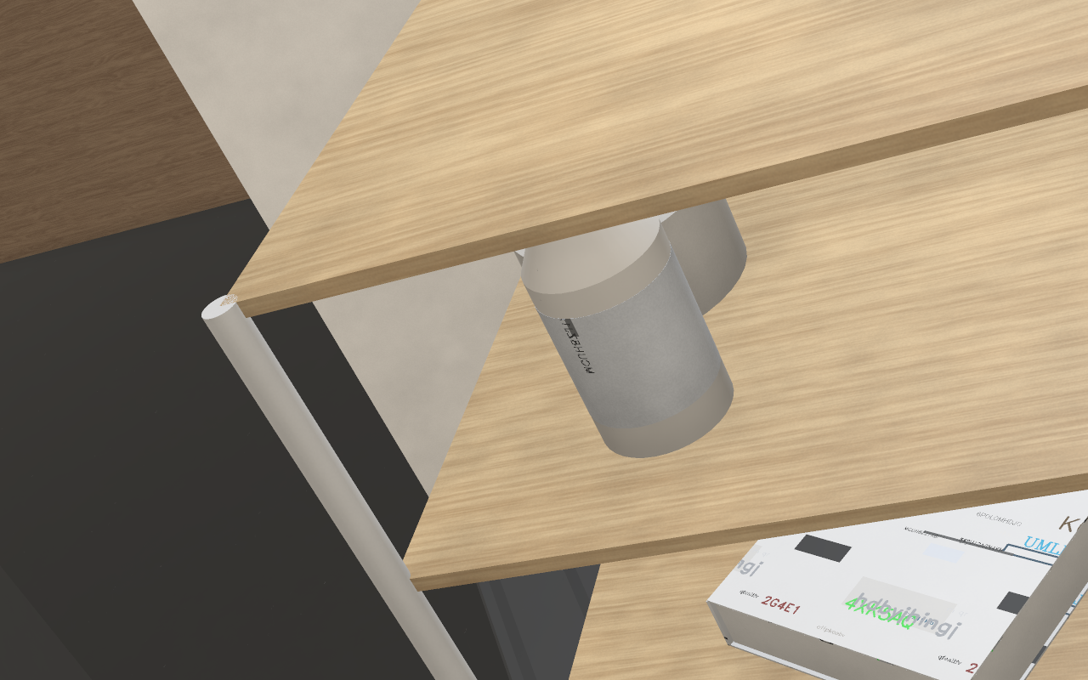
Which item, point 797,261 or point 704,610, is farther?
point 704,610

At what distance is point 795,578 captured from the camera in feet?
2.177

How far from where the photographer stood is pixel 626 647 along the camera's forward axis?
0.716 meters

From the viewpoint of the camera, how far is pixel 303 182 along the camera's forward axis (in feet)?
1.946

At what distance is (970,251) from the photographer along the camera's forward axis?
2.020ft

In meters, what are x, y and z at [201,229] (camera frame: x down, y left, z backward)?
(-0.283, 0.874, -4.013)

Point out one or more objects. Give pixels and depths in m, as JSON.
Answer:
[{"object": "bottle", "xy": [630, 337], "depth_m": 0.564}]

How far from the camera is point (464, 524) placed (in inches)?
23.96

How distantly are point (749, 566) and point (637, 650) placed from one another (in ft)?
0.228

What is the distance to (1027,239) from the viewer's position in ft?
1.990

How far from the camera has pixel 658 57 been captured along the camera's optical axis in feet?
1.801

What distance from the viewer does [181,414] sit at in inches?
126.52

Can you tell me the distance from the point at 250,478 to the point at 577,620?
200.5 cm

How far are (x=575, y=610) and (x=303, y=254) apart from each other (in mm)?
487

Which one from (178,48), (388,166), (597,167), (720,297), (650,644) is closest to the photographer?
(597,167)

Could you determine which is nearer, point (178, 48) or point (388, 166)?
point (388, 166)

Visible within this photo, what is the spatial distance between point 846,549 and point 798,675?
0.056 metres

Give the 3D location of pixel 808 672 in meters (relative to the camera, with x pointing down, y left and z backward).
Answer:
(0.139, -0.111, -0.656)
